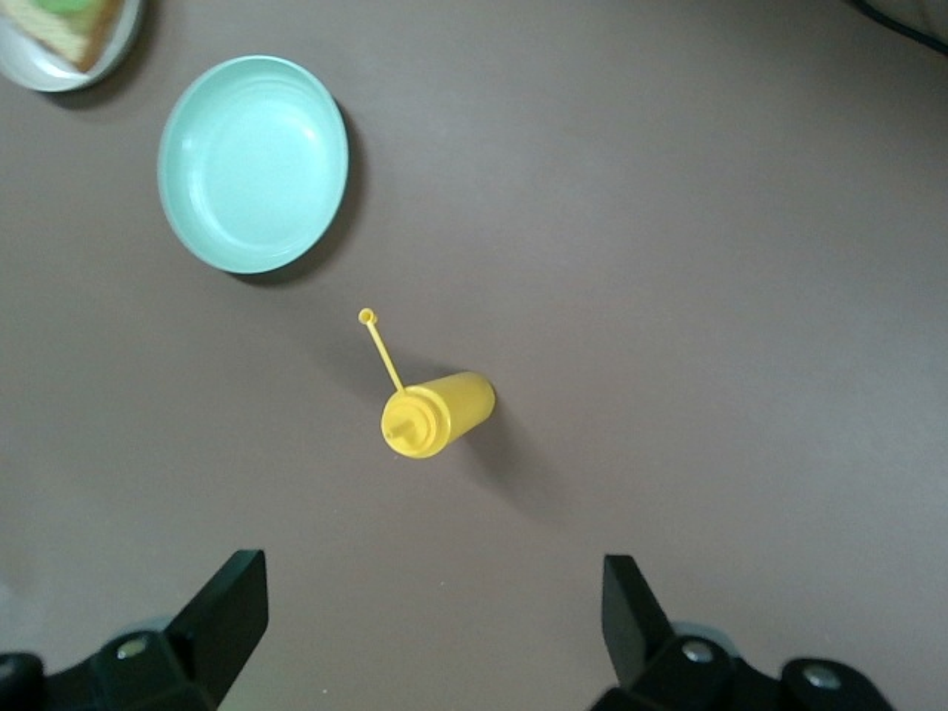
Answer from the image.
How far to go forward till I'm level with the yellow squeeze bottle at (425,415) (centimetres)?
20.2cm
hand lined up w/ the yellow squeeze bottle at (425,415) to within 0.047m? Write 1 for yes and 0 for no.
1
